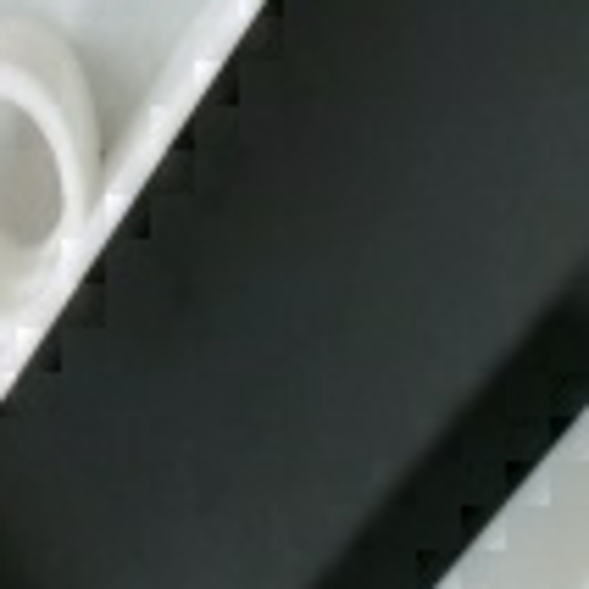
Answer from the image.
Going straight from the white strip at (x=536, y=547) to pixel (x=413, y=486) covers 2.9 cm.
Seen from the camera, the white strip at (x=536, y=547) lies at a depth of 20.8 cm.
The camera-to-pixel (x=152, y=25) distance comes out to 18.9 cm.
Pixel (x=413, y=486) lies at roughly 22.0 cm from the camera.
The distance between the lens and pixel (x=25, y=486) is 21.2 cm.
